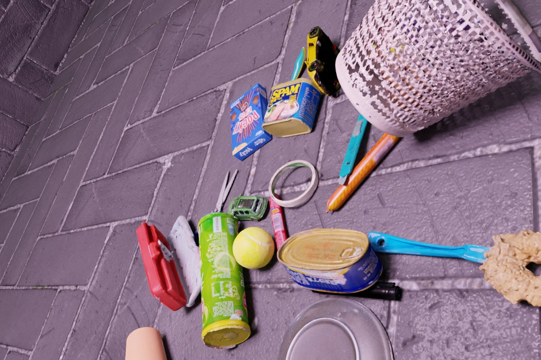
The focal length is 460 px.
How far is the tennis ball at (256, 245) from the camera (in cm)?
72.1
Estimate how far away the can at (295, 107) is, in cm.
83.2
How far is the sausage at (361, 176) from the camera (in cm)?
67.3
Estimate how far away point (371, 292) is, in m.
0.582
